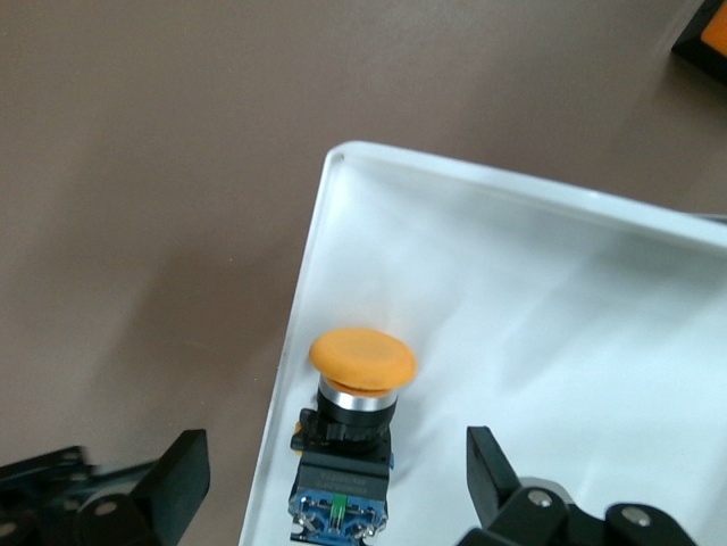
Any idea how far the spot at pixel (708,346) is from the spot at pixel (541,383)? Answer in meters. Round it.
~0.09 m
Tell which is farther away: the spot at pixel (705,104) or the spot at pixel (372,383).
The spot at pixel (705,104)
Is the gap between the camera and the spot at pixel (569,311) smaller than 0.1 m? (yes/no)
No
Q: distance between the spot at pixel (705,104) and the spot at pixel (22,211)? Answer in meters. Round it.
~0.58 m
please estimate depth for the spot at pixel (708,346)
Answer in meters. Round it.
~0.24 m
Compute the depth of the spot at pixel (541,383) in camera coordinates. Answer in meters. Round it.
~0.26 m
